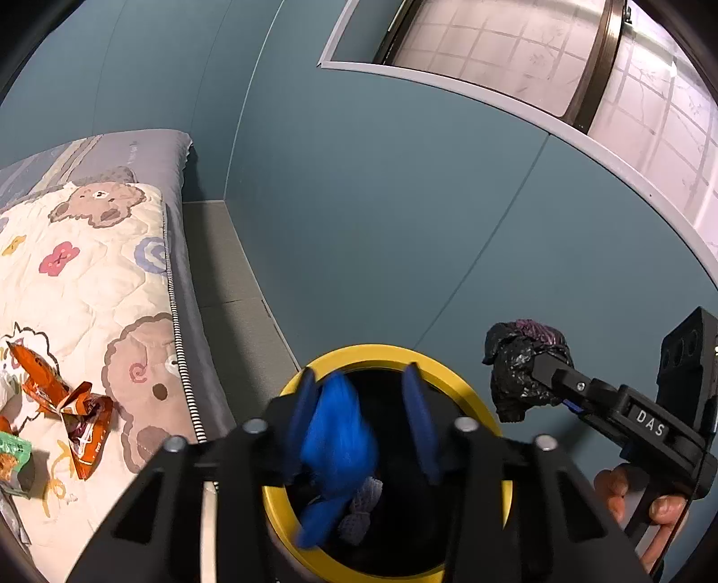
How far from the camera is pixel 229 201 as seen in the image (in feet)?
4.50

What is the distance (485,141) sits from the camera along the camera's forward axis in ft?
1.01

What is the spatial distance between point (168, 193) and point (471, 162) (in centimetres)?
67.9

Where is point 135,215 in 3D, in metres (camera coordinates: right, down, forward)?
(-0.395, -0.159, 0.349)

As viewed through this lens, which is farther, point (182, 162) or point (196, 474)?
point (182, 162)

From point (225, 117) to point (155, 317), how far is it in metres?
1.43

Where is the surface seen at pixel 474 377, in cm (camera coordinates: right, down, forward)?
(17.8, 11.1, 39.0)

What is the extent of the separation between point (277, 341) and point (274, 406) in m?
0.88

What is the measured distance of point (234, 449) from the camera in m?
0.07

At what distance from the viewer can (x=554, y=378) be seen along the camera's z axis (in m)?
0.14

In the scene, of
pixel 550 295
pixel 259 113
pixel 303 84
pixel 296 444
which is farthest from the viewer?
pixel 259 113

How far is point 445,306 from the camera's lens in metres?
0.42

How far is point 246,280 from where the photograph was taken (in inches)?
42.81

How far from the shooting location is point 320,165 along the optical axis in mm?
628

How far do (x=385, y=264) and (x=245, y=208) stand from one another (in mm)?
922

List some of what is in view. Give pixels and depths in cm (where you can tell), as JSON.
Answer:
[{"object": "curtained window", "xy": [562, 68]}, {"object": "pale netted scrap", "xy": [363, 506]}, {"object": "bear-print quilt", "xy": [89, 268]}, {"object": "bed", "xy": [188, 286], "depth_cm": 39.7}, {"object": "yellow-rimmed bin", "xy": [462, 391], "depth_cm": 31.3}, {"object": "green packet", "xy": [13, 452]}]

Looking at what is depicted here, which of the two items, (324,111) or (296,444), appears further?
(324,111)

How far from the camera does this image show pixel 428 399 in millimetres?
97
